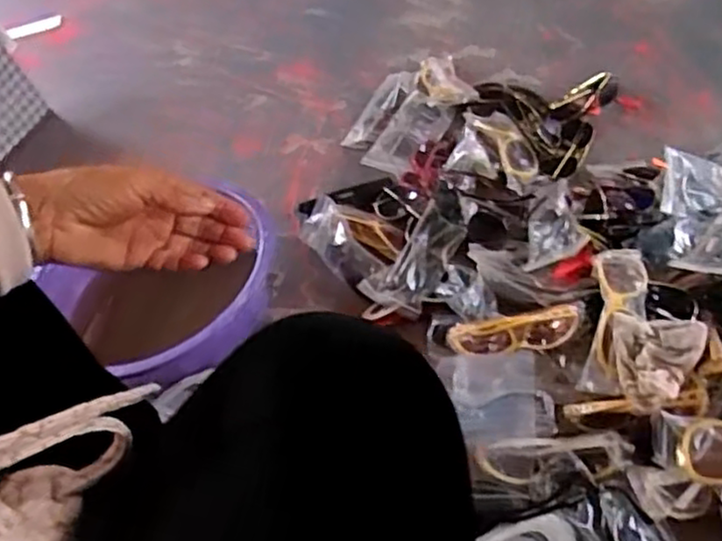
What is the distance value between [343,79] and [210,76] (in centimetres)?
27.6

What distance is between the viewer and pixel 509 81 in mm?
1138

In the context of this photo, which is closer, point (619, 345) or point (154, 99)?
point (619, 345)

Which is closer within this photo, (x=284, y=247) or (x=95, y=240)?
(x=95, y=240)

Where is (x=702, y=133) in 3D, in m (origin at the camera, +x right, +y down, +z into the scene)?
(0.541, -0.215, 1.002)

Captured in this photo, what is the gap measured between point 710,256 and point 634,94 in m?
0.46

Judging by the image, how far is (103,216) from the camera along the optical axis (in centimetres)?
46.7

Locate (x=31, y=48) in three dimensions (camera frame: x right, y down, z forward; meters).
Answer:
(-0.696, -0.483, 1.550)

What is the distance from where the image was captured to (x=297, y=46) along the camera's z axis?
4.434ft

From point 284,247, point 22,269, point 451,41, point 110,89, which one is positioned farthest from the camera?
point 110,89

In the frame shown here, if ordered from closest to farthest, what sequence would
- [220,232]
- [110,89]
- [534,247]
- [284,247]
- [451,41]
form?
[220,232] < [534,247] < [284,247] < [451,41] < [110,89]

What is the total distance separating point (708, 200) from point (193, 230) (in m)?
0.63

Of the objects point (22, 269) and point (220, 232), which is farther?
point (220, 232)

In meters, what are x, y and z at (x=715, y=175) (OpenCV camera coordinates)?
(0.460, -0.121, 0.824)

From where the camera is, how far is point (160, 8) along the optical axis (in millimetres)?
1570

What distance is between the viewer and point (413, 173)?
98.8cm

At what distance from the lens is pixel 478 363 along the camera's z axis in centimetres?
75.6

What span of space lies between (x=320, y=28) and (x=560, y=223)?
2.629 feet

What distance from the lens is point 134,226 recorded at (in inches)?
19.96

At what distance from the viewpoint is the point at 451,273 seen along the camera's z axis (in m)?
0.85

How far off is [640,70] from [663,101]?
0.07m

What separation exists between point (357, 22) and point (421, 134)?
1.492ft

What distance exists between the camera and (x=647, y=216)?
807 millimetres
